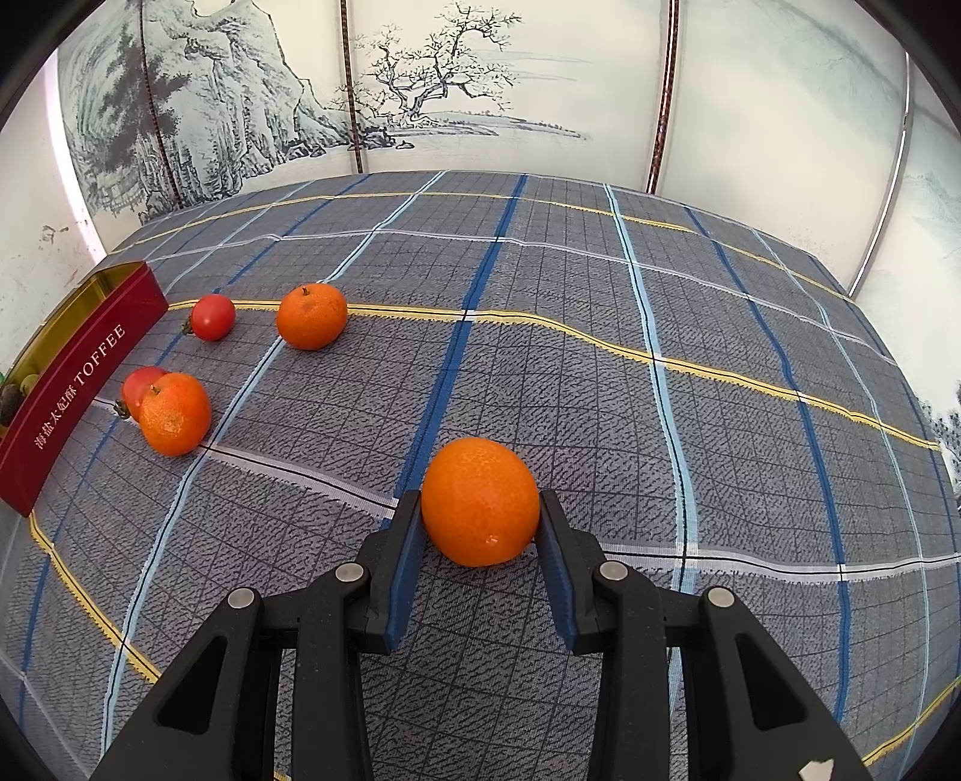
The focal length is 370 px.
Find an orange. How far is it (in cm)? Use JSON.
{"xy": [480, 501], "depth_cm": 9.7}
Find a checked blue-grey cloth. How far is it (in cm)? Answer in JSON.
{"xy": [600, 360], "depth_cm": 17.6}
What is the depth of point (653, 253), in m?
0.261
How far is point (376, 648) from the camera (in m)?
0.062
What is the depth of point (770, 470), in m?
0.133
